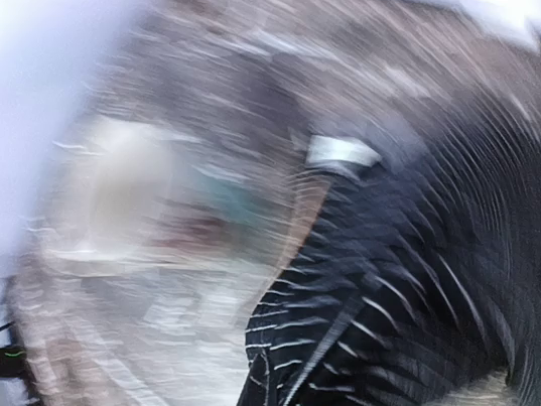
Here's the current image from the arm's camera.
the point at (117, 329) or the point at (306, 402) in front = The point at (306, 402)
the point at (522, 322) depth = 183 millimetres
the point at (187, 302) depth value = 353 millimetres
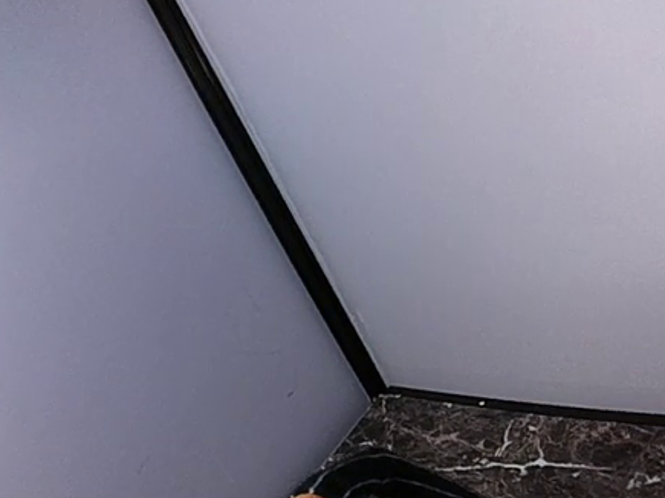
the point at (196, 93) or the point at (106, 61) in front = The point at (106, 61)
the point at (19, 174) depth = 595 millimetres
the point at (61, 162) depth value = 637 millimetres
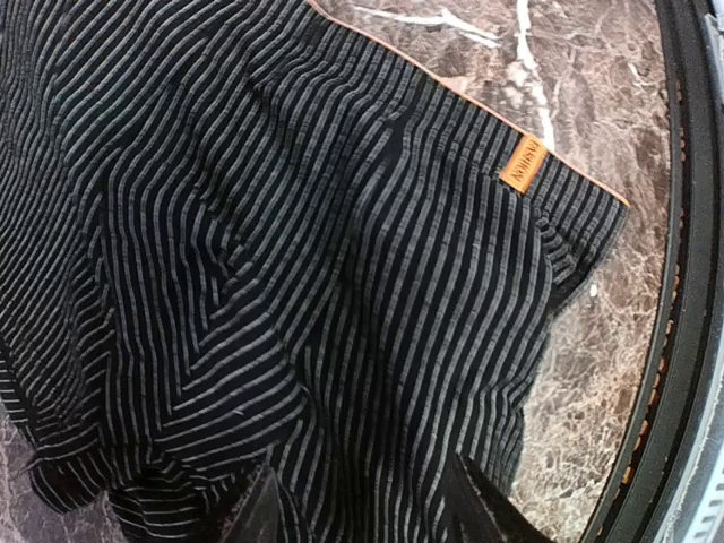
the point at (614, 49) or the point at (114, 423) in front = The point at (114, 423)
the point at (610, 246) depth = 146 millimetres
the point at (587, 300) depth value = 144 millimetres
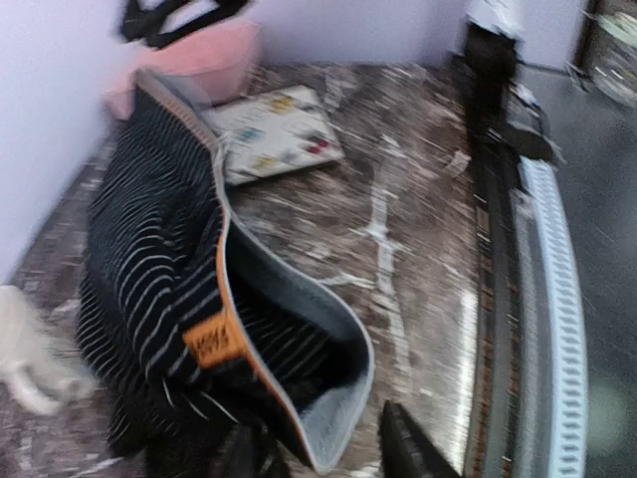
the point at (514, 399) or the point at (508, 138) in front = The point at (514, 399)
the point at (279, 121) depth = 534 millimetres
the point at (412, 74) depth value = 589 millimetres
